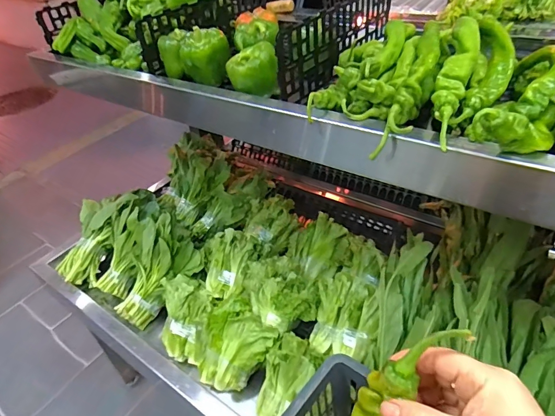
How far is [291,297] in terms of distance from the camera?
719mm

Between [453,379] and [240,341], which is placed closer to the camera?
[453,379]

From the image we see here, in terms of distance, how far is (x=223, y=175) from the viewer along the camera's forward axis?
1.081m

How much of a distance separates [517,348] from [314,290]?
1.130 ft

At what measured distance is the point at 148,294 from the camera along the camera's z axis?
893mm

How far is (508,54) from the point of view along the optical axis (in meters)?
0.461

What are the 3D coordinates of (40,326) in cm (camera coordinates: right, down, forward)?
(-110.1, 55.1, 176.7)

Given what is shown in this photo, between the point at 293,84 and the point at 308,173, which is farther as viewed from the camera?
the point at 308,173

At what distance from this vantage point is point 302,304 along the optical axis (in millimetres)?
722

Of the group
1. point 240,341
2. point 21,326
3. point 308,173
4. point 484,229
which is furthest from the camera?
point 21,326

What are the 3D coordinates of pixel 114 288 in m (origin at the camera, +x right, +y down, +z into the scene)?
(-0.405, 0.200, 0.947)

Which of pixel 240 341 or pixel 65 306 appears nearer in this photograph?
pixel 240 341

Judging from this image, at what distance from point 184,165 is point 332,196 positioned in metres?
0.487

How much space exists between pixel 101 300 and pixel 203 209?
14.47 inches

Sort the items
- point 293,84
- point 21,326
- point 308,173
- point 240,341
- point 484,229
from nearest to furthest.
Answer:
point 293,84 < point 240,341 < point 484,229 < point 308,173 < point 21,326

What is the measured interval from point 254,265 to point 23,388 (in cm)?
139.0

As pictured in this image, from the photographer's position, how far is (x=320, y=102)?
493mm

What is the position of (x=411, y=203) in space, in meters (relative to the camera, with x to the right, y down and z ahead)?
(0.400, -0.013, 1.131)

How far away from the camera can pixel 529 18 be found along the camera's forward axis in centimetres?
68.2

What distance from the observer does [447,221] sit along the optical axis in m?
0.913

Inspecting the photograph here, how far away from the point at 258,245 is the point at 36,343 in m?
1.447

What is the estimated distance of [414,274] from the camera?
2.202ft

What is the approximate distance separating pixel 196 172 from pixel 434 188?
0.700 metres
